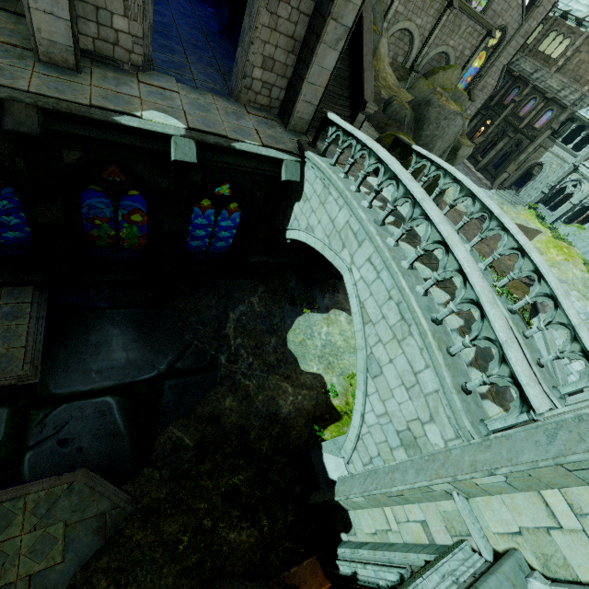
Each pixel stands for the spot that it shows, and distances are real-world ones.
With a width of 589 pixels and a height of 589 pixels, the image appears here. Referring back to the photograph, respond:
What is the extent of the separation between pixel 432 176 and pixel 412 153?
1204mm

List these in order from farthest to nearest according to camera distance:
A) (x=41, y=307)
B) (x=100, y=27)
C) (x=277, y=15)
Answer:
1. (x=41, y=307)
2. (x=277, y=15)
3. (x=100, y=27)

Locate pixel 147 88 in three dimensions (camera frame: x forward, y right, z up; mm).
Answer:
(8156, -4065, 5697)

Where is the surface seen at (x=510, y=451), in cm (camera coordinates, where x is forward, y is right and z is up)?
(421, 309, -224)

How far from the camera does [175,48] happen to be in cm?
1053

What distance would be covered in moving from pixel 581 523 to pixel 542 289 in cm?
489

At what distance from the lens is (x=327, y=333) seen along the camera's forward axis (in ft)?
44.9

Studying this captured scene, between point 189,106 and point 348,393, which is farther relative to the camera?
point 348,393

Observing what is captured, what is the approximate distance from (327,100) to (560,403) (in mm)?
11610

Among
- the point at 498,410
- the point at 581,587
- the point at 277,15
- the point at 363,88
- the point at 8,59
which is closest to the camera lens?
the point at 581,587

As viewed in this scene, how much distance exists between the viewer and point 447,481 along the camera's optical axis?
4855 mm

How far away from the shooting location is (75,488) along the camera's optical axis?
7.44 meters

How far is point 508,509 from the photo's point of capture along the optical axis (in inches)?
178

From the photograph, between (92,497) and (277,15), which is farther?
(277,15)

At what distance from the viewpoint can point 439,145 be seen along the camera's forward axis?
48.2 feet

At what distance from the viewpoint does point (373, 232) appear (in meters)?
6.86

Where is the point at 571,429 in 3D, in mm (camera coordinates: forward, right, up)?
(3684, 3459, -1686)

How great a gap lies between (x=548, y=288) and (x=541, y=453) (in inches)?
179

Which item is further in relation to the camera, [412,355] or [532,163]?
[532,163]

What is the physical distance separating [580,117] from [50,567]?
4784cm

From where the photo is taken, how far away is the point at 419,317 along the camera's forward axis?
5.87 metres

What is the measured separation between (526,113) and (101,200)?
4347 cm

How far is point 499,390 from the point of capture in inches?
253
